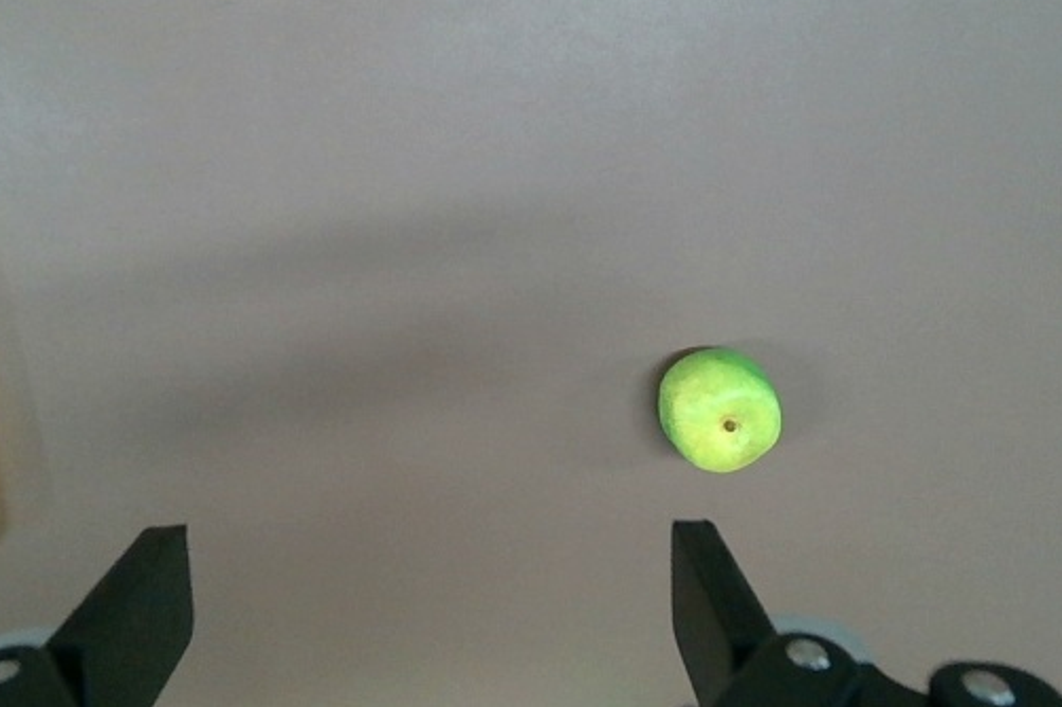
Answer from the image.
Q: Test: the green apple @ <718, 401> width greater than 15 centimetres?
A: no
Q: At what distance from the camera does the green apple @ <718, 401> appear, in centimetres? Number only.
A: 53.9
